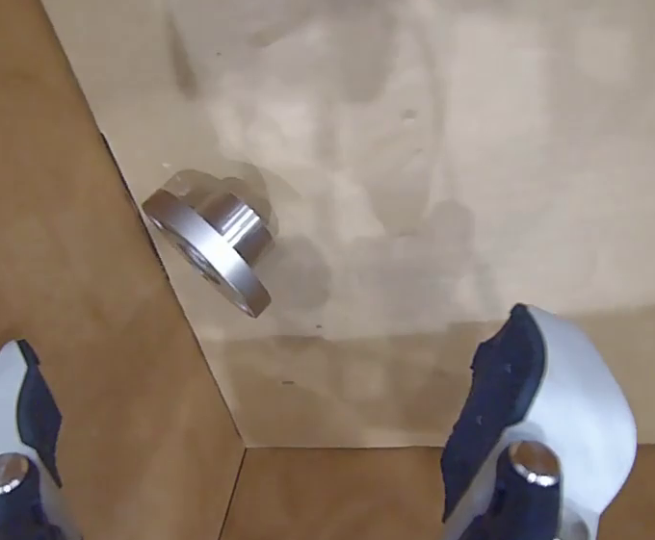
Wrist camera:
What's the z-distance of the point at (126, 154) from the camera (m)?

0.164

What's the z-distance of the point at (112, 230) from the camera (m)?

0.158

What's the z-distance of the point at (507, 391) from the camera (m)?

0.092

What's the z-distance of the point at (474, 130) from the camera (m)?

0.150

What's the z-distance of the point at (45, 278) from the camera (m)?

0.125

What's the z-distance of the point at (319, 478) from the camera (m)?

0.224

